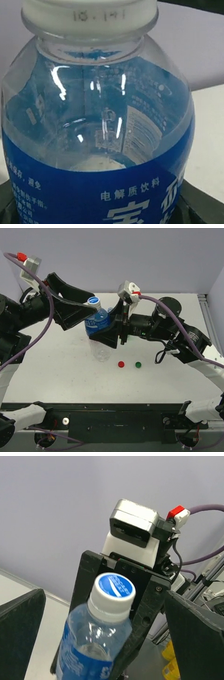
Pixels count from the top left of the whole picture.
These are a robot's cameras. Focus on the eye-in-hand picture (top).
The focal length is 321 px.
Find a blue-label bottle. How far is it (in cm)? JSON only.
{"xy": [97, 172], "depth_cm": 7.5}
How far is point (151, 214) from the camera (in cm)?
8.6
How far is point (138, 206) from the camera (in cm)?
8.2
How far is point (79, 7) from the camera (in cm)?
6.7
